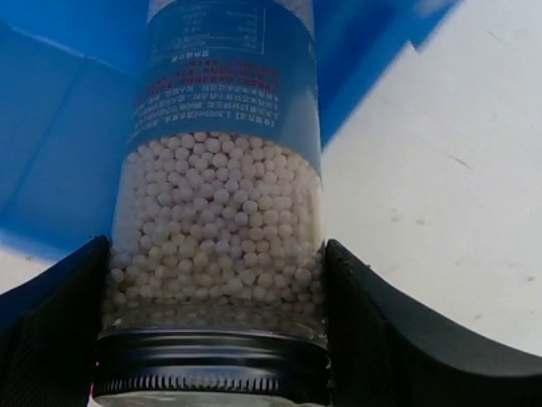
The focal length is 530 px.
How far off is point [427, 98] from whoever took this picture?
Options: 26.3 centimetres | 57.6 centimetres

26.3 centimetres

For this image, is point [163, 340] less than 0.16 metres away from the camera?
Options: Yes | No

Yes

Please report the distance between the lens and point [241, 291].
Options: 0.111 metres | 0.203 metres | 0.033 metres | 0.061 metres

0.111 metres

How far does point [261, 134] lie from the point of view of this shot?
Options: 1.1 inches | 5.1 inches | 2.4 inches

5.1 inches

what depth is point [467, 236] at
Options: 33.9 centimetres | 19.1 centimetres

33.9 centimetres

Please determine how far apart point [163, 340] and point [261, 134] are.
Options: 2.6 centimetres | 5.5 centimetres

5.5 centimetres

